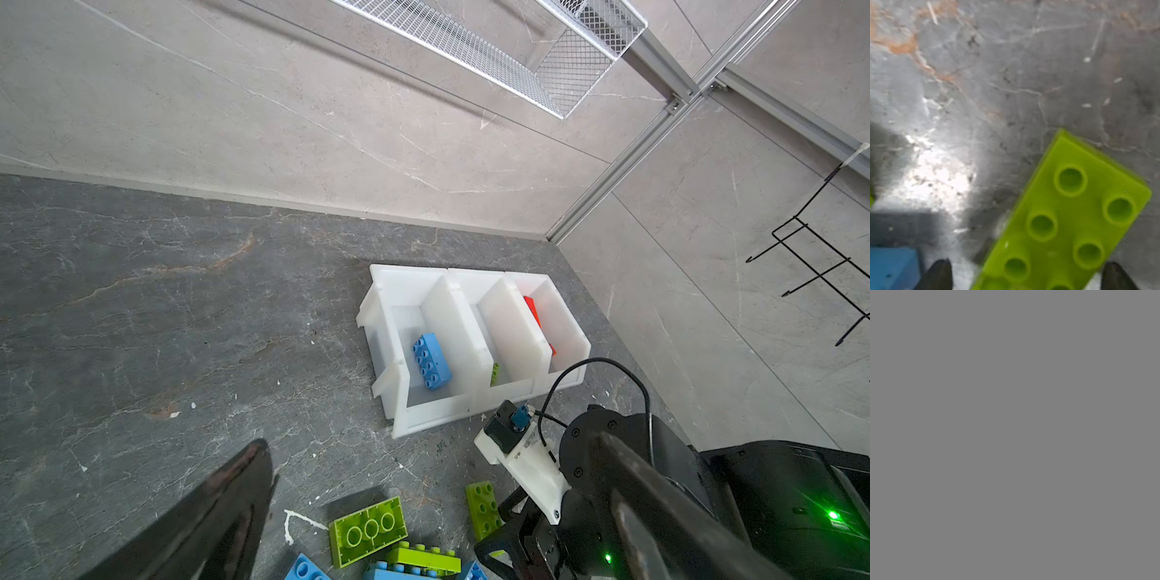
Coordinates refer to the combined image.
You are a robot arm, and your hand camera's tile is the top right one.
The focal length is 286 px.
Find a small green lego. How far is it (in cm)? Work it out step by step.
Pixel: (1061, 231)
Edges: (1011, 214), (1100, 269)
Size in the image = √((1100 - 1011)² + (269 - 214)²) = 105 px
True size ≈ 3.1 cm
Distance = focal length × true size / size in the image = 286 × 3.1 / 105 = 8.4 cm
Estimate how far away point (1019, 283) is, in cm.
9.2
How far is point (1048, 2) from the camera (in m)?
0.084
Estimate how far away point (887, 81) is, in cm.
9.3
